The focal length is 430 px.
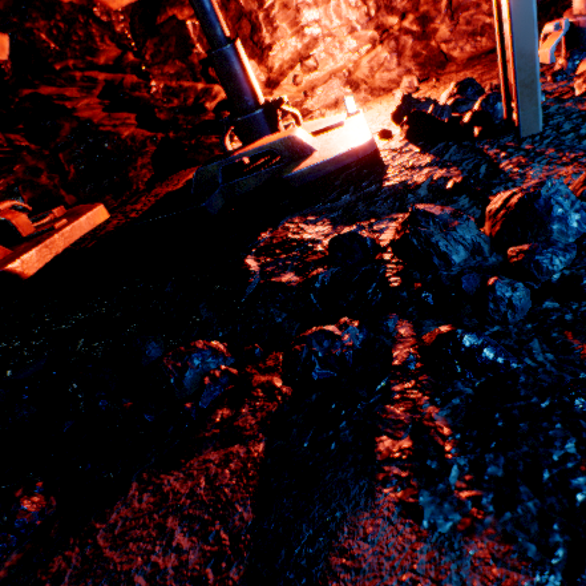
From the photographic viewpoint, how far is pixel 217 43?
315 cm

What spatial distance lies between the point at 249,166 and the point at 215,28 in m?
0.94

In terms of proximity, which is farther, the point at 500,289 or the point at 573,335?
the point at 500,289

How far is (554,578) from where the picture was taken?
0.62 meters

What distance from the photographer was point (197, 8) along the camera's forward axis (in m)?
3.04

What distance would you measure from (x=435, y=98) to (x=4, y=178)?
18.7 ft

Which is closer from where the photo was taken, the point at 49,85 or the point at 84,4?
the point at 84,4

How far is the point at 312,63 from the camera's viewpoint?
4.97m

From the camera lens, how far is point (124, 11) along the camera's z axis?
495 cm

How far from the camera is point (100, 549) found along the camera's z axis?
106 centimetres

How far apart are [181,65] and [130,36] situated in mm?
590

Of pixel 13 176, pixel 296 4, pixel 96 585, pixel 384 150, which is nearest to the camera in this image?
pixel 96 585

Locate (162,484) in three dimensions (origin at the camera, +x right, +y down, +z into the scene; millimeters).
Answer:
(-338, 512, 1172)

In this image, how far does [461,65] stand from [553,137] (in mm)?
3441

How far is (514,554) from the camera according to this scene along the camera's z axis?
2.22 feet

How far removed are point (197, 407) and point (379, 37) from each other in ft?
16.2

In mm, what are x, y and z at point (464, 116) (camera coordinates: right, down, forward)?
(1088, -1110, 2586)

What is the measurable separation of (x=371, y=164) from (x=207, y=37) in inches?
65.1

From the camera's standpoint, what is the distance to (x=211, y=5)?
3.04 m

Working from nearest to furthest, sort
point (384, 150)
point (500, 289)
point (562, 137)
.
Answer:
point (500, 289) < point (562, 137) < point (384, 150)

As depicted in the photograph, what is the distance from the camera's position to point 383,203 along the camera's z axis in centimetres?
207

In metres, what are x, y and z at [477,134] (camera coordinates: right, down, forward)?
(0.98, -0.83, 2.16)

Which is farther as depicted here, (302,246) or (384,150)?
(384,150)
